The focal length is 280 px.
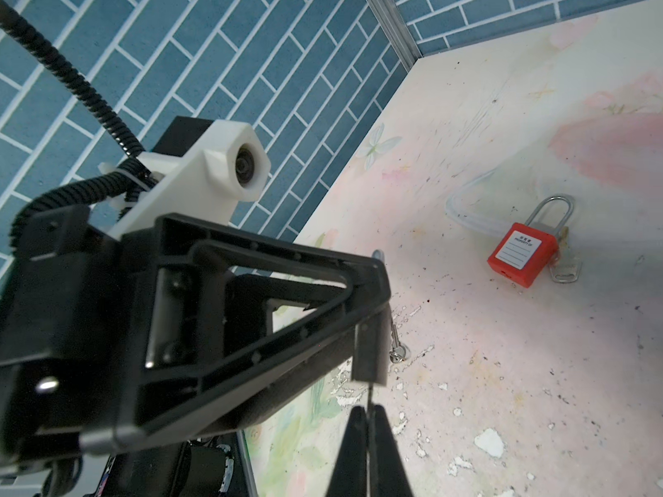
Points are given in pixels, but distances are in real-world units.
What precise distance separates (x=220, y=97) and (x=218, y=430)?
0.550 m

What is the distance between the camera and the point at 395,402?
0.907 ft

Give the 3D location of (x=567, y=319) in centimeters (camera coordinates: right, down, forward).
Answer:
(19.0, 5.4, 20.3)

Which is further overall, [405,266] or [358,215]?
[358,215]

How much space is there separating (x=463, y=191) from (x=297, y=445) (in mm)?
361

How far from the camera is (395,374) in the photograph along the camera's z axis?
0.952ft

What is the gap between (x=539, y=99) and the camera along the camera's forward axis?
0.324 meters

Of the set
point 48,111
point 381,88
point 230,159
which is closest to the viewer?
point 230,159

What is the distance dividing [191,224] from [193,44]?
529 millimetres

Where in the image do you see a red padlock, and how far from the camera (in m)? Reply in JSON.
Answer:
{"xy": [521, 254], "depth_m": 0.233}

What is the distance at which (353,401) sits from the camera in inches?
12.35

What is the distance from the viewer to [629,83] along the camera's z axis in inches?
9.98

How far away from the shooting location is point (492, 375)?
0.224 m

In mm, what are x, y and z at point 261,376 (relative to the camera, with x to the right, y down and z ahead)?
(-21, 36, 86)

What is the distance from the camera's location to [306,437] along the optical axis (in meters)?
0.338

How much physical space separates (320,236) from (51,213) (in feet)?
1.480

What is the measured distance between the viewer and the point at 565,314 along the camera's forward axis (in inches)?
8.10

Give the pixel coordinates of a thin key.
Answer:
(369, 394)

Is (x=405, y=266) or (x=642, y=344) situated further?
(x=405, y=266)
